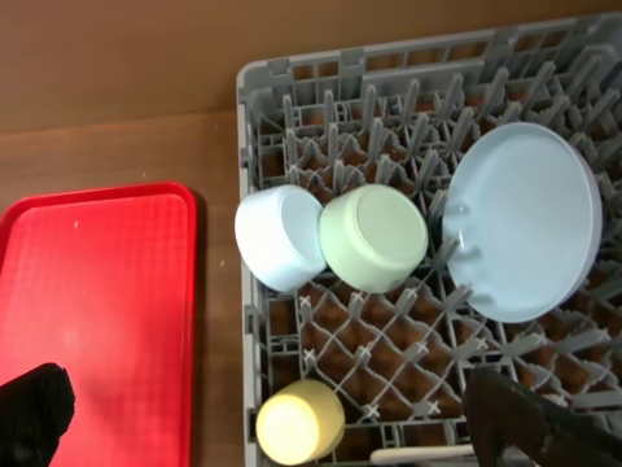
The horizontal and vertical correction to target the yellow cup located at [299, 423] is 1.1 inches right and 8.8 inches down.
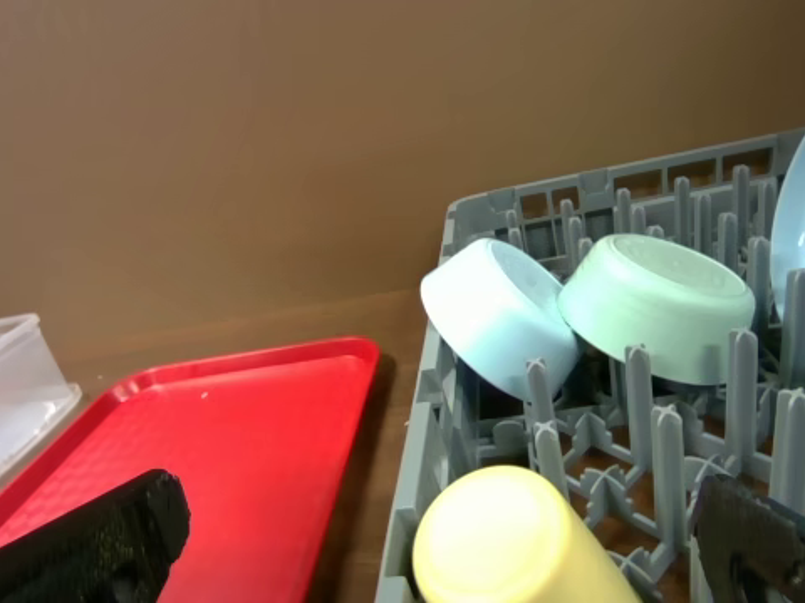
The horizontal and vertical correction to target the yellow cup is 0.9 inches right and 2.9 inches down.
